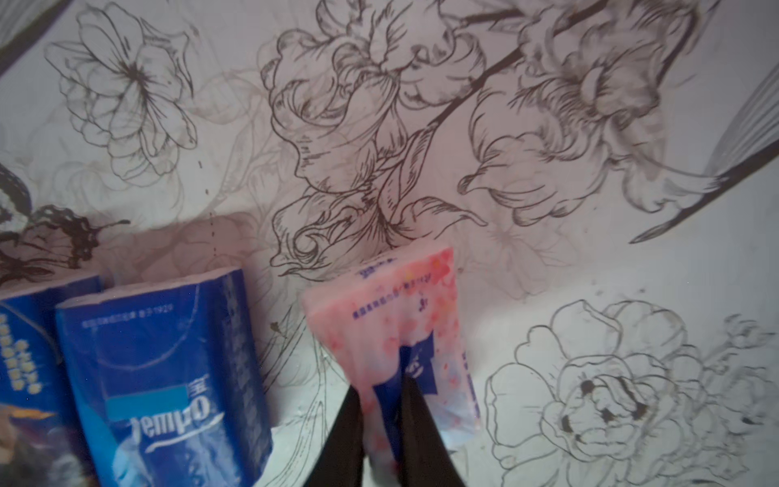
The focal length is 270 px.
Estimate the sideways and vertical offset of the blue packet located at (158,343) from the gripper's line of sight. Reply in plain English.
Go 0.074 m left and 0.019 m up.
